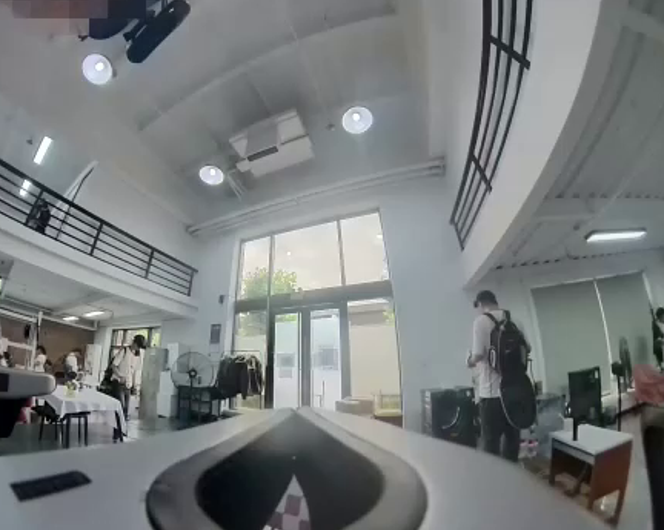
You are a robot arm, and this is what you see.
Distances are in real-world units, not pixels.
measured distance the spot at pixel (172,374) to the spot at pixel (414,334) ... 5.01 metres
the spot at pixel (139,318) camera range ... 5.58 metres
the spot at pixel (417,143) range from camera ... 5.04 metres
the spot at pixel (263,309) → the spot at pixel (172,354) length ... 2.47 metres
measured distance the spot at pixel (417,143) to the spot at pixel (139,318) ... 9.14 metres
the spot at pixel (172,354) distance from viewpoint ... 4.31 metres
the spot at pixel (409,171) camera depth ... 4.63 metres
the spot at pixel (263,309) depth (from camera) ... 4.95 metres
